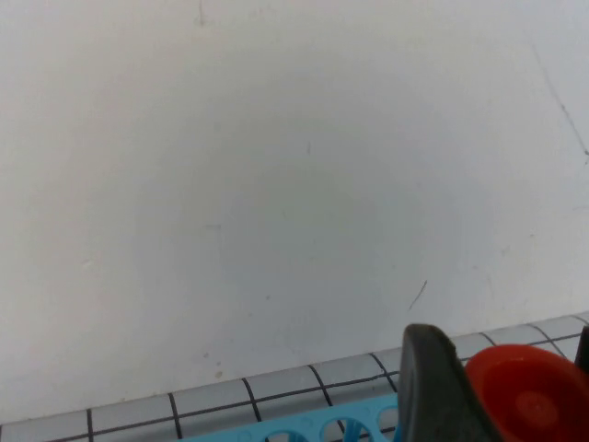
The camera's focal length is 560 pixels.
**Does the surface at (110,209) appear closer to the camera than the red cap at pixel (530,396) in this picture? Return a boolean.**
false

**Work out how far the surface at (172,250) is from the camera's viewpoint.**
0.306 metres

**Report the point-to-point distance between the surface at (172,250) and the red cap at pixel (530,396).**
0.228 metres

**Tell me how far into the scene the surface at (385,400) sits, measured from the camera.**
0.303 metres

**distance from camera to the surface at (98,58)?**
0.244 metres

**What depth does the camera see the surface at (303,107) at?**
0.289 metres

**What's the distance to the surface at (250,188) from the camera position?**
0.302 metres

**How far apart, point to point, are the surface at (110,209) and the surface at (250,188)?**
0.072 metres

